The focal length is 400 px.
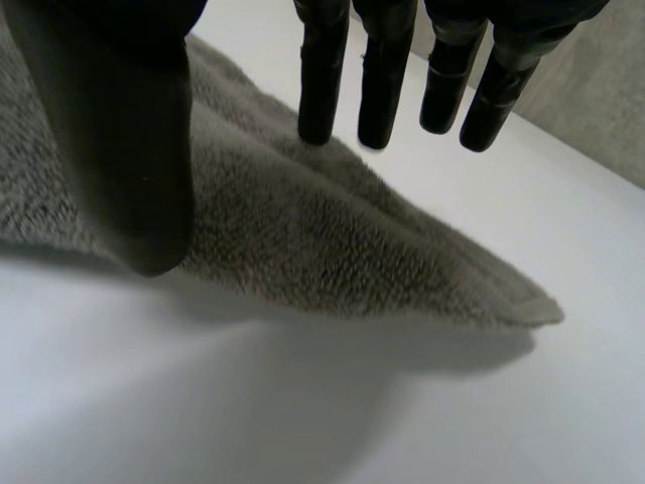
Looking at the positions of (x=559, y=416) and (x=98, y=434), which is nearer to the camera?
(x=98, y=434)

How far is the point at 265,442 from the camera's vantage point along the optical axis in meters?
0.162

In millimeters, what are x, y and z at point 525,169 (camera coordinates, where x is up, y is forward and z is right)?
(74, 424, 222)

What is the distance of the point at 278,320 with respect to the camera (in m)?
0.196

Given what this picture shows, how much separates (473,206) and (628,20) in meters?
0.393

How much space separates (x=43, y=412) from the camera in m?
0.150

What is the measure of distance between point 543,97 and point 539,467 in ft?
1.808

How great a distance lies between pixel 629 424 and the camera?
22.0 centimetres

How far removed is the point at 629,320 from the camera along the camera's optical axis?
0.286m

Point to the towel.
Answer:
[333,243]

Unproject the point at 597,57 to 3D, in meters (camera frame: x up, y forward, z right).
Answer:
(0.242, 0.526, 0.372)

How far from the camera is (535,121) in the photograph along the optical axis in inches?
23.36

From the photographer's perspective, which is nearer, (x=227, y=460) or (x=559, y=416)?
(x=227, y=460)

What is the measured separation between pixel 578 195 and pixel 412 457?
37.2 centimetres

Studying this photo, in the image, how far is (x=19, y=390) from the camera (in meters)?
0.152

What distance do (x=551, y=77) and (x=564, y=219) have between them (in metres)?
0.312

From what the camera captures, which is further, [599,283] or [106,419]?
[599,283]

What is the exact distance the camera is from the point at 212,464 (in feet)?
0.497
